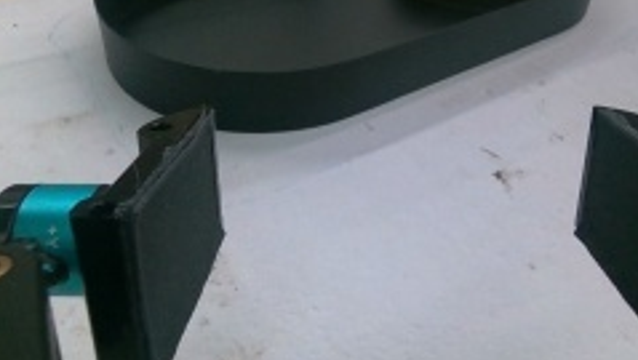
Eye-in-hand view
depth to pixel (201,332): 17.6 centimeters.
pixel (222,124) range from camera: 23.8 centimeters.
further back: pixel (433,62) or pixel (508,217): Pixel (433,62).
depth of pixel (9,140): 23.3 centimeters.
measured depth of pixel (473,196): 21.9 centimeters.
